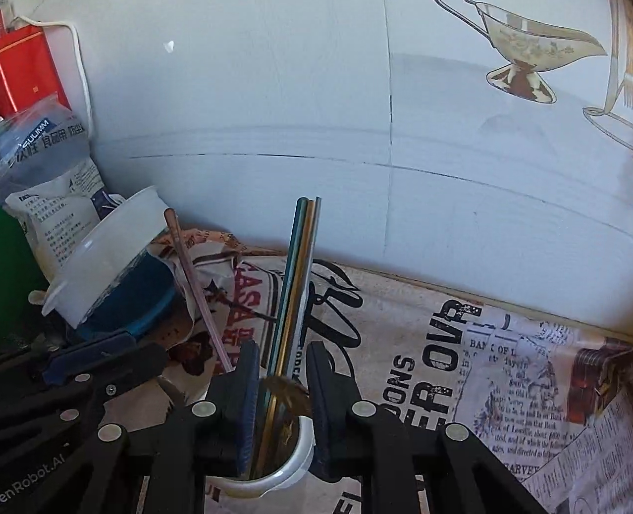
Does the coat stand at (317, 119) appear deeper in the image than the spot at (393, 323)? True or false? I can't find the coat stand in this picture.
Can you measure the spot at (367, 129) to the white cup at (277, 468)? 25.6 cm
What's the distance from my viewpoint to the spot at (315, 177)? 28.0 cm
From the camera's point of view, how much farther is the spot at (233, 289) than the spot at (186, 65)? 15.6 cm
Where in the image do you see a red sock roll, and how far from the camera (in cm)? This photo doesn't show any red sock roll.
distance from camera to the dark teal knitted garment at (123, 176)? I can't find the dark teal knitted garment in this picture.
